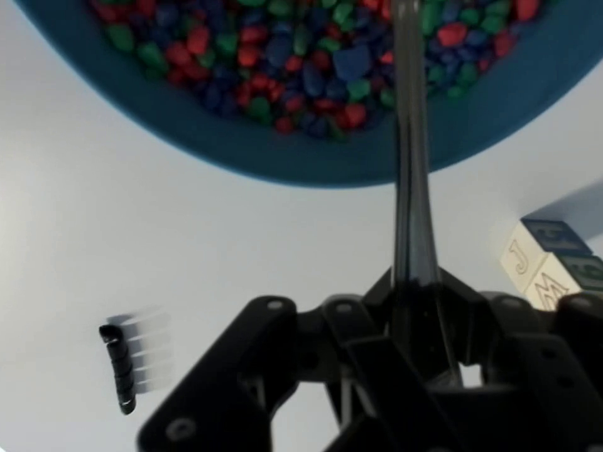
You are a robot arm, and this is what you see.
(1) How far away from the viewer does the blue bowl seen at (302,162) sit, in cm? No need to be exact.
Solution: about 15 centimeters
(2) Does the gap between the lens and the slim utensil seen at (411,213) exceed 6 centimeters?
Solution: yes
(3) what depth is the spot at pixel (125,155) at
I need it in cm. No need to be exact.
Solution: about 21 centimeters
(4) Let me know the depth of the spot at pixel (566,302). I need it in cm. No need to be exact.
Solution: about 12 centimeters
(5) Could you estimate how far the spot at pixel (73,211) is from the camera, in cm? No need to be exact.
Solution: about 23 centimeters
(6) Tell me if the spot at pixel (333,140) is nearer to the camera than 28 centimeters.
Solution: yes
